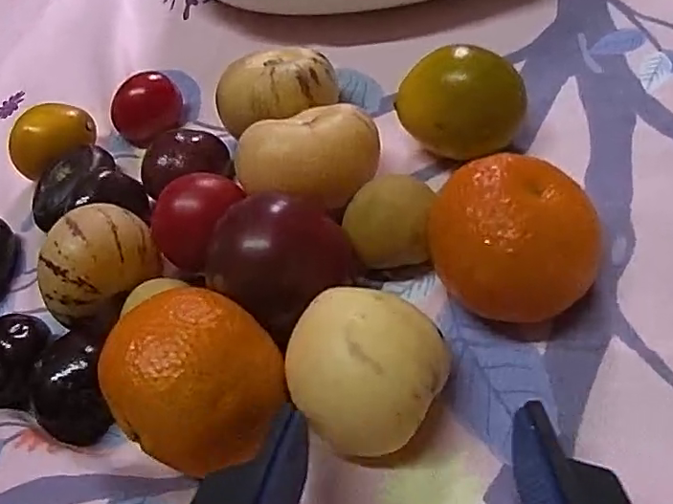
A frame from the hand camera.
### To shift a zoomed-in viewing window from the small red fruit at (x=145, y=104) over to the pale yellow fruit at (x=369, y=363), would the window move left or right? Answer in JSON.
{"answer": "right"}

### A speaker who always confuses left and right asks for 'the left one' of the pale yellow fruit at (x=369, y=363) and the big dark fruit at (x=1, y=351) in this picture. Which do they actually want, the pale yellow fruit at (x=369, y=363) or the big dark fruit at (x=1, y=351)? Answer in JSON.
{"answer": "the pale yellow fruit"}

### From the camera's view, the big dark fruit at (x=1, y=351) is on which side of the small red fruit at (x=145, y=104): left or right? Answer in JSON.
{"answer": "left"}

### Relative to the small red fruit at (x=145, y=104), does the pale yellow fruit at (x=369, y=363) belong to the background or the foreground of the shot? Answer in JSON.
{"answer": "the foreground"}

